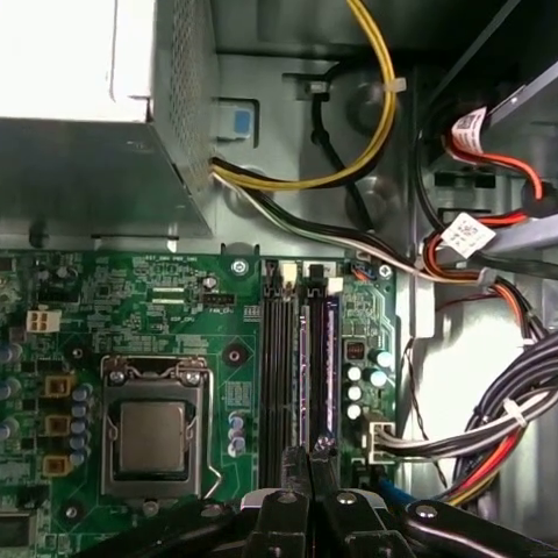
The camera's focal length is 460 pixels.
### From the camera, how far is the motherboard? [centimetres]
21.9

### What width must the gripper clear to close on the CPU socket? [centimetres]
5.0

